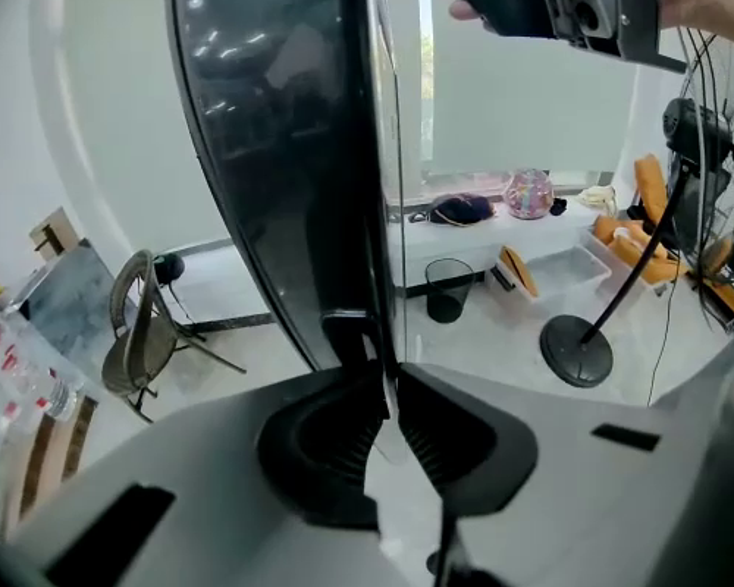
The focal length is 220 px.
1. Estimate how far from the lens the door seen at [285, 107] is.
In this image, the depth of the door seen at [285, 107] is roughly 5.6 cm.
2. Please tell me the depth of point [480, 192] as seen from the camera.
Point [480, 192] is at a depth of 112.2 cm.
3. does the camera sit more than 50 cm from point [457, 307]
Yes.
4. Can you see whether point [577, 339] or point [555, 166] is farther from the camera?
Of the two, point [577, 339] and point [555, 166], the farther is point [555, 166].
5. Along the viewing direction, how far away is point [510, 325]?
In camera coordinates, point [510, 325] has a depth of 99.7 cm.
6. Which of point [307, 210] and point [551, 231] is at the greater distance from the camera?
From the camera's viewpoint, the farther of point [307, 210] and point [551, 231] is point [551, 231].
